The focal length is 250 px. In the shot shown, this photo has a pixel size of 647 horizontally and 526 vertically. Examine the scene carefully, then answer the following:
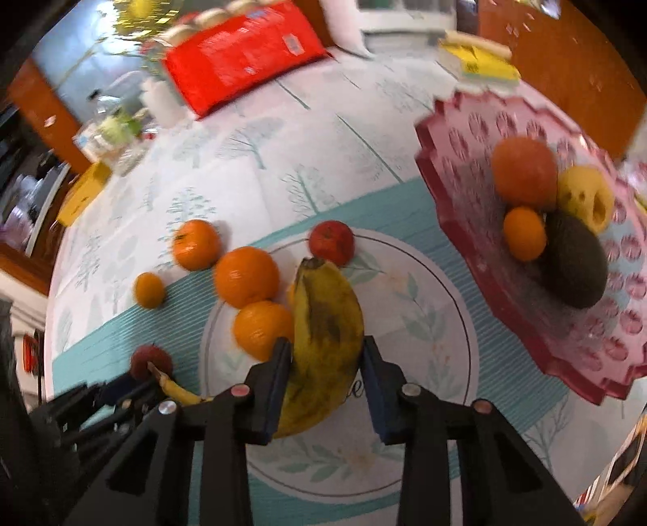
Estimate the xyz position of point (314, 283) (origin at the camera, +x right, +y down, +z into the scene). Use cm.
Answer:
(-0.4, 0.2, 10.9)

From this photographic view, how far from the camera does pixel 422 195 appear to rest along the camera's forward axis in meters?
0.19

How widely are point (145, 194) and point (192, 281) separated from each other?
0.21 meters

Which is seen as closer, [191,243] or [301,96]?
[191,243]

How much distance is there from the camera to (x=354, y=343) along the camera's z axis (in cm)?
11.1

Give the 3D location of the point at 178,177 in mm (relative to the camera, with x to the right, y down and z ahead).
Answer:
(-198, -137, 274)

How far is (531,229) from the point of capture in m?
0.12

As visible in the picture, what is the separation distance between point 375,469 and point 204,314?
17.5 centimetres

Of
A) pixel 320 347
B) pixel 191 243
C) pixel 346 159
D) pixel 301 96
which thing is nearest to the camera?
pixel 320 347

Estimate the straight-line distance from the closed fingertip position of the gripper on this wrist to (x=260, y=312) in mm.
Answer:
45

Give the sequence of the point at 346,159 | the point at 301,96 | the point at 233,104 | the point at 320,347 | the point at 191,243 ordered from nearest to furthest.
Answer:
1. the point at 320,347
2. the point at 191,243
3. the point at 346,159
4. the point at 301,96
5. the point at 233,104

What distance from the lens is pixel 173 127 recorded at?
14.45 inches

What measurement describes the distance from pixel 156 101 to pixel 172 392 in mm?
525

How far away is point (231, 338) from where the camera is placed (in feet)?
0.57

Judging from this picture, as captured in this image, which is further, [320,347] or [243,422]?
[320,347]

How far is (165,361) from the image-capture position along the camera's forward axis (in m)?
0.15

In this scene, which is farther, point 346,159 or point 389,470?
point 346,159

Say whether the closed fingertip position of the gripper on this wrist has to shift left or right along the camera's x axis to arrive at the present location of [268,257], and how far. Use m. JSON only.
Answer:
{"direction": "left", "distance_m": 0.038}

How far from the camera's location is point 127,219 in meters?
0.27

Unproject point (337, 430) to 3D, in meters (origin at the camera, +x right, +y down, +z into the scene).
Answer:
(0.009, 0.098, 0.138)

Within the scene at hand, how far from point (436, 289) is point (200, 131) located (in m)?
0.41

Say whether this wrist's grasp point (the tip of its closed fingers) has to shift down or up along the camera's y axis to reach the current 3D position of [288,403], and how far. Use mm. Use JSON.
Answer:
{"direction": "down", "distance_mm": 24}

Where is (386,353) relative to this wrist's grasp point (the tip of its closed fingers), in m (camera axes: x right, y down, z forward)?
(0.039, 0.012, 0.023)

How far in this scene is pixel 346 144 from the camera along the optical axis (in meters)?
0.23

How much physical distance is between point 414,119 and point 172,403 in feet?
1.09

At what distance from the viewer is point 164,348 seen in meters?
0.18

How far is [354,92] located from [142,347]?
0.39 meters
